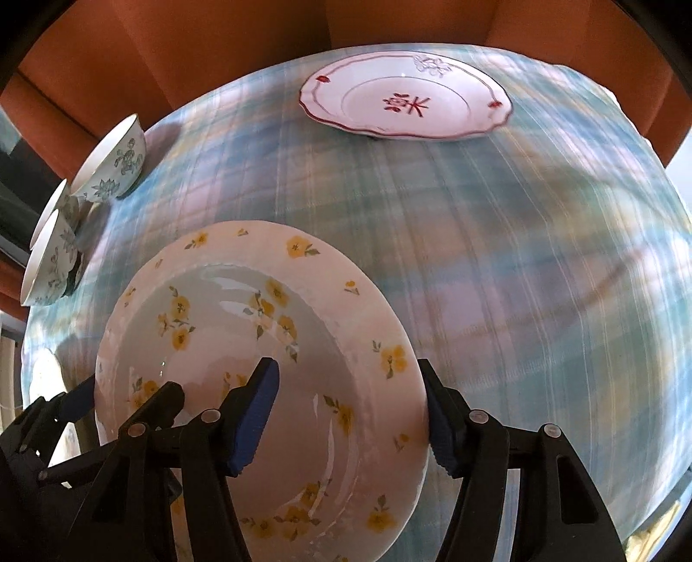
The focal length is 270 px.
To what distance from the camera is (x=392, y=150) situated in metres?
0.17

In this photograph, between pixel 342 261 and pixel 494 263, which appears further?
pixel 494 263

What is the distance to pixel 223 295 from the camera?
130mm

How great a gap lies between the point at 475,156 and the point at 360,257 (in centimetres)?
12.4

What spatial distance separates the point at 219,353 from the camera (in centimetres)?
13.5

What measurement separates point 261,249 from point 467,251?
11.1 centimetres

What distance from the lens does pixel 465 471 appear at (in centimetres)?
6.1

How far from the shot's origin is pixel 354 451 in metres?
0.09

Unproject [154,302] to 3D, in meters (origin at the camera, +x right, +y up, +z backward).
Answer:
(-0.112, -0.003, -0.129)

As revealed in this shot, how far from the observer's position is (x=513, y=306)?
126mm

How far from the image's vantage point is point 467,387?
117 mm

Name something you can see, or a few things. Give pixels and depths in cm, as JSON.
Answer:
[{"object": "red-trimmed plate", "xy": [407, 102], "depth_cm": 18.7}]

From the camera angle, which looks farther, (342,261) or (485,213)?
(485,213)

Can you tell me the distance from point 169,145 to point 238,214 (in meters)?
0.21

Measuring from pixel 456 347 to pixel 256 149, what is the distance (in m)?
0.22

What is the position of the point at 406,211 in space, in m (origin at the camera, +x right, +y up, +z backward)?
(0.038, 0.052, -0.155)

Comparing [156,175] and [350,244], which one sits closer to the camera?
[350,244]

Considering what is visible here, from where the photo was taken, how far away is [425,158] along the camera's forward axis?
169 millimetres
